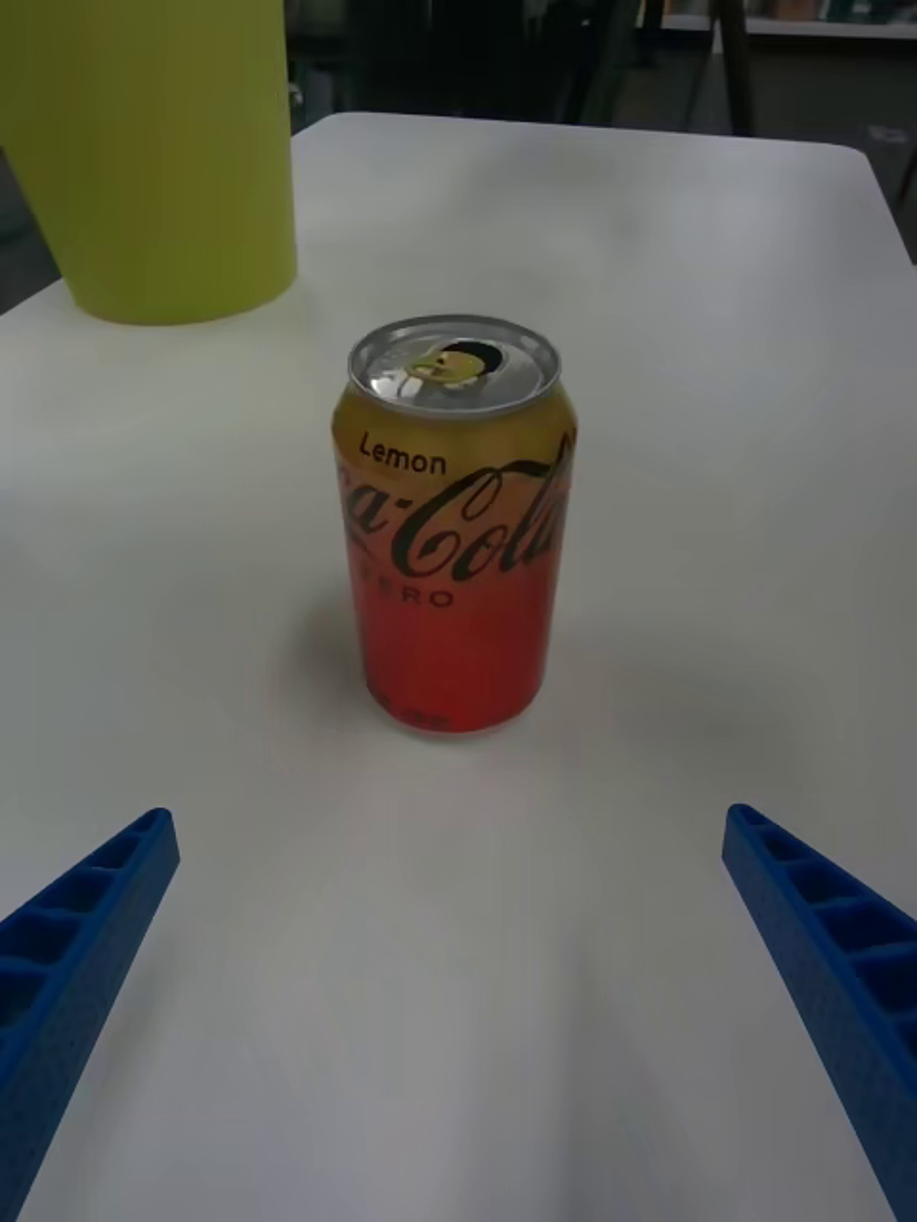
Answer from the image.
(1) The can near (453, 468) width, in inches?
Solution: Roughly 2.4in.
